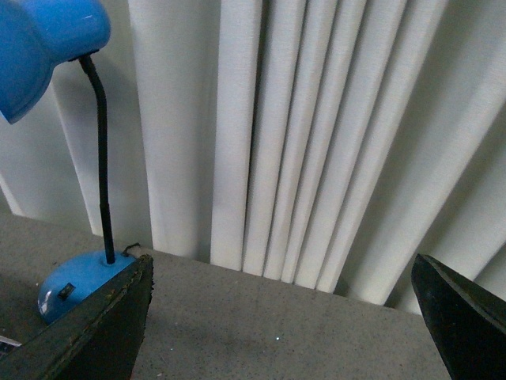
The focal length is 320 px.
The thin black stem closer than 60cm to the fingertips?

Yep

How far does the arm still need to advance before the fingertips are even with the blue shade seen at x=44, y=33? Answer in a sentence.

Projected onto the approach axis, the distance from the fingertips to the blue shade seen at x=44, y=33 comes to 21cm.

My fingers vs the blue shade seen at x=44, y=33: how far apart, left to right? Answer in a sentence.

Seen from the wrist camera, the blue shade seen at x=44, y=33 is offset from the fingertips by 18cm left.

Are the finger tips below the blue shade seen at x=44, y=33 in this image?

Yep.

